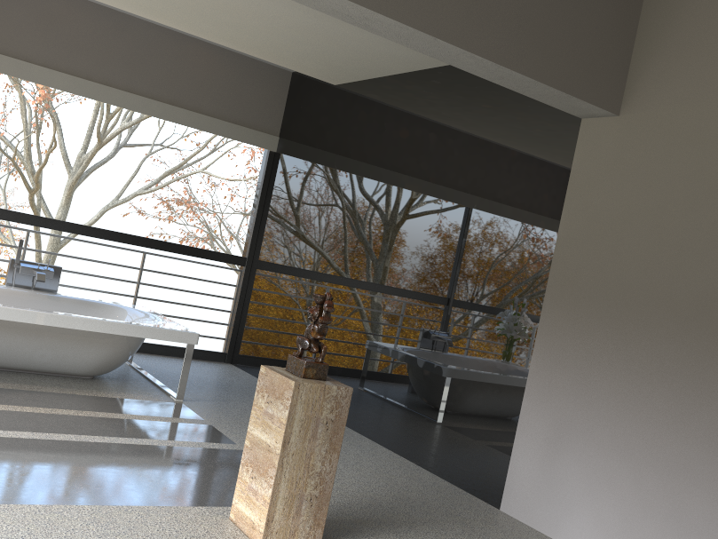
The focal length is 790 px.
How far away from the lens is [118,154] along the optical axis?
8.81 m

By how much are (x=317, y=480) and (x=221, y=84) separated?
5127 mm

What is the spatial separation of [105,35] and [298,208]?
2.27 m

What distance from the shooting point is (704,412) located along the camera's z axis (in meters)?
3.61

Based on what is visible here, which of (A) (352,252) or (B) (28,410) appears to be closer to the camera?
(B) (28,410)

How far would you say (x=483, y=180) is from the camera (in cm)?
518

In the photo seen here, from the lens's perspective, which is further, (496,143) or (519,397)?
(496,143)

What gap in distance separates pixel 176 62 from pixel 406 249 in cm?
309

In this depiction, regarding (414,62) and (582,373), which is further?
(414,62)

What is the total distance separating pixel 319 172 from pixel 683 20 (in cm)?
364

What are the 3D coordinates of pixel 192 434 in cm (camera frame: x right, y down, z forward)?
(-102, 101, 481)

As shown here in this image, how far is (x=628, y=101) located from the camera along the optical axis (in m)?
4.29

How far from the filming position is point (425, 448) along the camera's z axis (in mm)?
5197

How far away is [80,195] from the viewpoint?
336 inches

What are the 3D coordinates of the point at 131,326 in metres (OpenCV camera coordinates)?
(-1.57, 0.39, 5.43)

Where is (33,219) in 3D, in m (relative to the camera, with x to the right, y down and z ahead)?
(-2.82, -0.43, 6.81)

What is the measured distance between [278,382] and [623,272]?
196 cm

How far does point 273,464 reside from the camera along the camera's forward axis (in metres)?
3.22

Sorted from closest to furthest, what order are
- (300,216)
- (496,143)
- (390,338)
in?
(496,143) → (390,338) → (300,216)

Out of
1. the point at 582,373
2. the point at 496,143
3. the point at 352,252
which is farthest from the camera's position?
the point at 352,252

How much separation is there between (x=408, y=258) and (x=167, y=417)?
201 cm

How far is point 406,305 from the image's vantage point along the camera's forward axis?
5.65m

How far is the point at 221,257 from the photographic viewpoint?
306 inches
